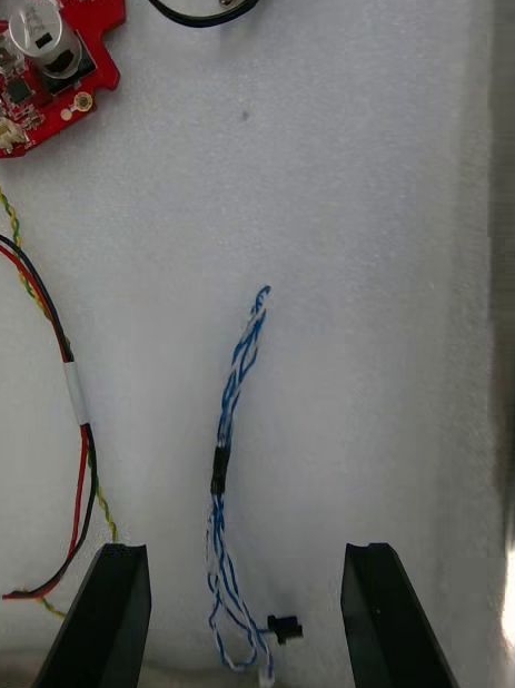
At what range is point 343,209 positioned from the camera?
0.143m

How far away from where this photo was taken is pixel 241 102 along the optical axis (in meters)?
0.141

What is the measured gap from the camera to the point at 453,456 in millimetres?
156

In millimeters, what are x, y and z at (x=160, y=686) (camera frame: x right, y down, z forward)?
(-38, 136, 172)

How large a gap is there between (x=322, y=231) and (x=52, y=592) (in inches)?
7.17

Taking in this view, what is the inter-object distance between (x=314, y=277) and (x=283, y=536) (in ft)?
0.318

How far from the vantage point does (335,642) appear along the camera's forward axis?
17.1cm

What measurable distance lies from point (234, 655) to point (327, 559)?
56mm

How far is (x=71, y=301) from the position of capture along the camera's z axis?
16.1 centimetres

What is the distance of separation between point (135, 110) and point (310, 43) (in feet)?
0.198

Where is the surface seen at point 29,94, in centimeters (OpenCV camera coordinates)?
(-7.4, -8.1, 13.9)

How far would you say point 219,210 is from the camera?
148 mm

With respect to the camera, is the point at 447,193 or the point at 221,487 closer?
the point at 447,193

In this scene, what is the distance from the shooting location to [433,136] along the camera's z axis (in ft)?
0.445

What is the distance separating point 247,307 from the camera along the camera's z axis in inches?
6.02

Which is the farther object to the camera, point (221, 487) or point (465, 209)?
point (221, 487)

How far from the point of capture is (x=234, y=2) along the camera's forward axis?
0.133 meters

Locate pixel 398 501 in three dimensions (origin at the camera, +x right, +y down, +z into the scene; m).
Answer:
(0.051, 0.057, 0.160)

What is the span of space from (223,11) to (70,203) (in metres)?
0.080

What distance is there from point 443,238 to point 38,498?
0.598 feet

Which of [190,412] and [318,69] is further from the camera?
[190,412]
